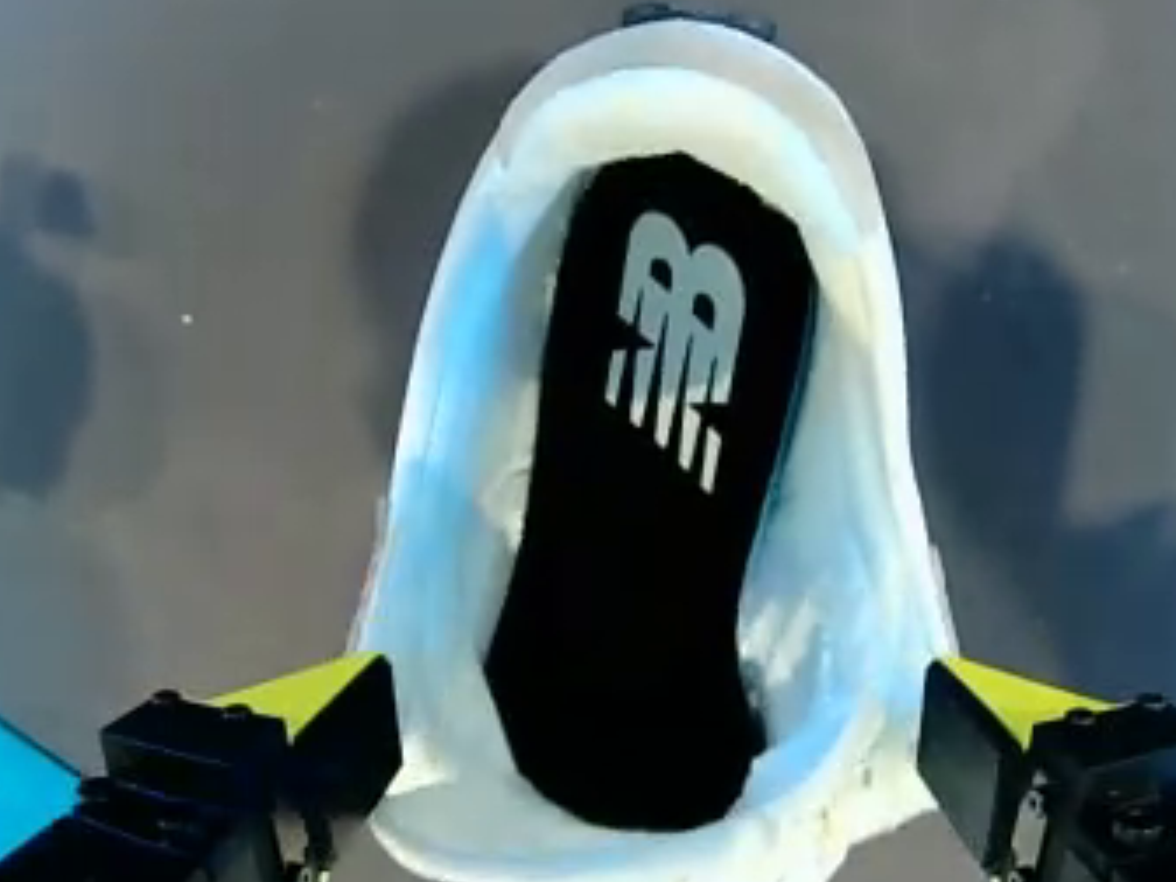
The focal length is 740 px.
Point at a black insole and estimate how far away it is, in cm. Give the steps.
Position in the image: (680, 327)
Edge pixels: (533, 478), (766, 505)
Span in the image = sqrt((766 - 533)^2 + (505 - 478)^2) = 235 px
True span ≈ 5.3 cm
Depth = focal length * true span / span in the image = 740 * 5.3 / 235 = 16.7 cm
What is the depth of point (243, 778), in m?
0.064
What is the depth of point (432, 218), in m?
0.204
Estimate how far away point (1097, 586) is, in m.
0.218
